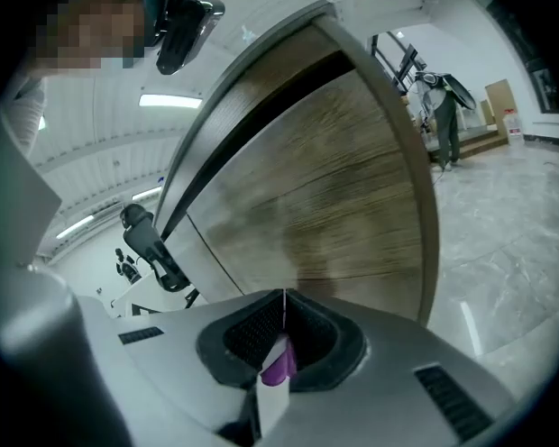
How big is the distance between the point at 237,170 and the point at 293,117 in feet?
0.30

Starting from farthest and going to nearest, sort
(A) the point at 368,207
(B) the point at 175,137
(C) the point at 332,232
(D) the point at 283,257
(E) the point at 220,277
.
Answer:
1. (B) the point at 175,137
2. (E) the point at 220,277
3. (D) the point at 283,257
4. (C) the point at 332,232
5. (A) the point at 368,207

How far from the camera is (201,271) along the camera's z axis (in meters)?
0.40

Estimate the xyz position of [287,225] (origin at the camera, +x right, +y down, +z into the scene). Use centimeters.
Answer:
(0.9, 0.3, 16.9)

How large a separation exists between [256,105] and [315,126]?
6.6 cm

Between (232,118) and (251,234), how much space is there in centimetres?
15.9

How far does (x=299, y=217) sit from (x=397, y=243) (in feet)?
0.36

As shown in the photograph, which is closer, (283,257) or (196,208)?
(283,257)

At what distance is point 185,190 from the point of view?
0.769 ft

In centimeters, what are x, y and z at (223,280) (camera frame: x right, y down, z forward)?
(-15.5, 15.6, 34.5)

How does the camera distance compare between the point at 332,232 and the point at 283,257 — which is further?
the point at 283,257

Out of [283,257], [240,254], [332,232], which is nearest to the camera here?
[332,232]

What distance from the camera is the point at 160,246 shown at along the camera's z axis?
3.161 feet

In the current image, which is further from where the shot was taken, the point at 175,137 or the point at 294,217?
the point at 175,137

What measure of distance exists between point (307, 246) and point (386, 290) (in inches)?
4.90

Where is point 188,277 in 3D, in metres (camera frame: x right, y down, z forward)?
(-0.400, 0.235, 0.520)

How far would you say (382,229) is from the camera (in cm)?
11.7

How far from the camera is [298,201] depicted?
5.79 inches

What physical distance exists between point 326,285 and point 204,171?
259 millimetres

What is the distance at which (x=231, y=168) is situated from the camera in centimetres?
16.9

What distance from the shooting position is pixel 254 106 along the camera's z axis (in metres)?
0.12

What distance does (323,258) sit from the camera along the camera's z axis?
16.5 cm

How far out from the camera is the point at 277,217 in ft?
0.56
